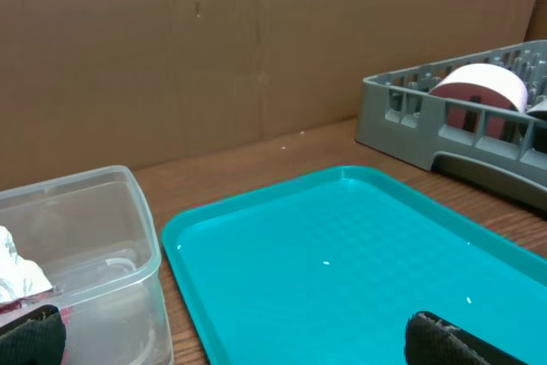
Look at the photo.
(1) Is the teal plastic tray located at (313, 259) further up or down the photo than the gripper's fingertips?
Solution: Up
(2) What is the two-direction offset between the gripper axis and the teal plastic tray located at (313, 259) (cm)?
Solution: 7.8 cm right, 14.3 cm down
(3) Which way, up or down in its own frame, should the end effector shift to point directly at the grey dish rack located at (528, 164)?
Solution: Down
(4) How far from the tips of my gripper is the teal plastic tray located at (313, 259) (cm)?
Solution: About 28.1 cm
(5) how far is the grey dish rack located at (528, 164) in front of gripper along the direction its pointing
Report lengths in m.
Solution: About 0.296 m
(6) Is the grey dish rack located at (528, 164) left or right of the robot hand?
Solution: Right
